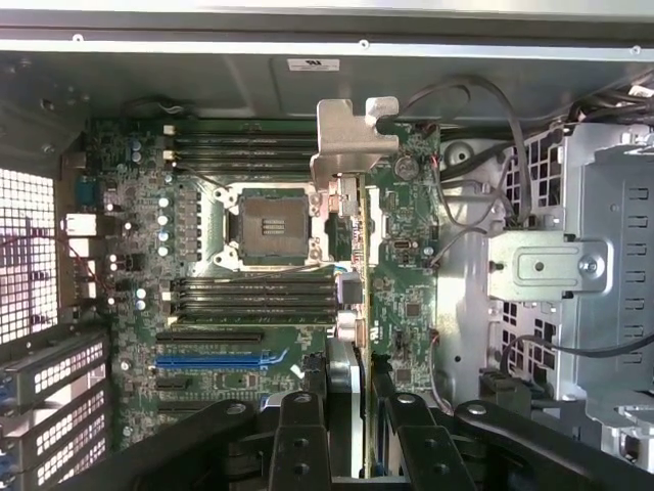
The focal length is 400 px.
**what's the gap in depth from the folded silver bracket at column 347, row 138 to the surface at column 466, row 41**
68 millimetres

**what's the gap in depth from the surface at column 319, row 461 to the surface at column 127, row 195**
264 millimetres

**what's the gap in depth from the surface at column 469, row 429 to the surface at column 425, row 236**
253 millimetres

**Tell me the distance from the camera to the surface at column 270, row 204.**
342 millimetres

